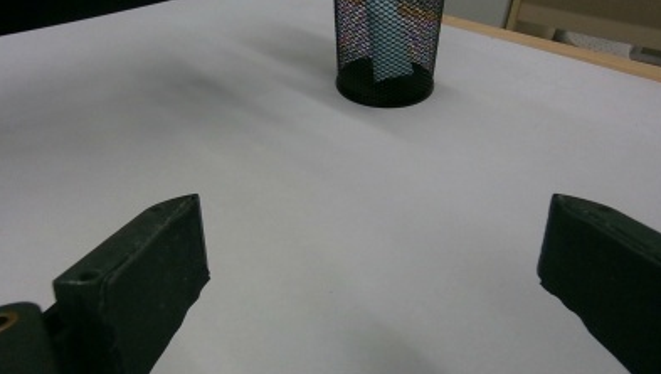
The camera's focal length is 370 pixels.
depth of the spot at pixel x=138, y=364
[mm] Approx. 63 mm
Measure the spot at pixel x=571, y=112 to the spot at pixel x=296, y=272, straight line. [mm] Approx. 244 mm
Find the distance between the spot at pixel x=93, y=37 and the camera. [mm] Approx. 414 mm
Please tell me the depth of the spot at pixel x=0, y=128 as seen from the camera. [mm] Approx. 274 mm
